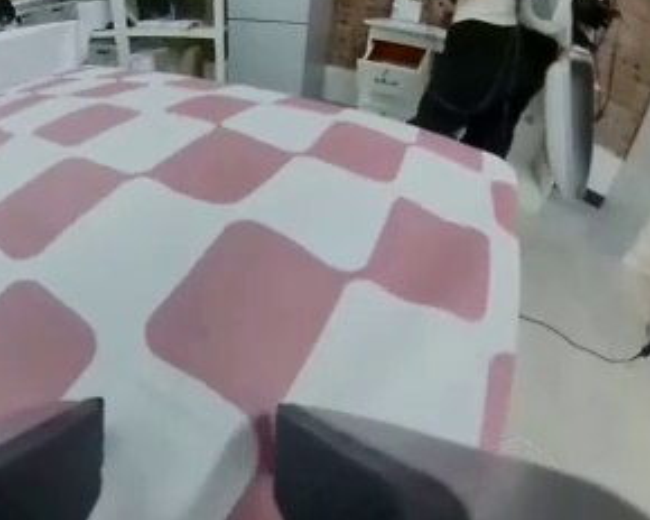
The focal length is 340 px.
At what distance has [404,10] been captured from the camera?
188.7 cm

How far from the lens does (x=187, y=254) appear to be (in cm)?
12.1

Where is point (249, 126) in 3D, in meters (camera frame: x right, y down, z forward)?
(-0.055, -0.107, 0.253)

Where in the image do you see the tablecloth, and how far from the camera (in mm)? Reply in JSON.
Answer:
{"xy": [122, 198], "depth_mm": 138}

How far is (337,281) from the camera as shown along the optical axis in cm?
13.4

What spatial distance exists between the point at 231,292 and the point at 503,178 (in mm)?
264

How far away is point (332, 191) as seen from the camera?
0.537ft

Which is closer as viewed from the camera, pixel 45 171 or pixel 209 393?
pixel 209 393

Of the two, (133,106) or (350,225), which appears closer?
(350,225)

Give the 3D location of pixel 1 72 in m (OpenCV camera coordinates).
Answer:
(-1.224, -0.776, 0.798)

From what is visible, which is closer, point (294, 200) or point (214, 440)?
point (214, 440)

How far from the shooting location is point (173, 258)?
4.64 inches

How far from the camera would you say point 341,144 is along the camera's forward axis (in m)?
0.26

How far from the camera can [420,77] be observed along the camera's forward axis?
1.61m

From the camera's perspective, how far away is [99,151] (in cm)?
18.8

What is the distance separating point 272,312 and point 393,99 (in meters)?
1.89

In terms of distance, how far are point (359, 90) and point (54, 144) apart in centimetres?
188.4

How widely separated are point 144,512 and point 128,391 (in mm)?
36
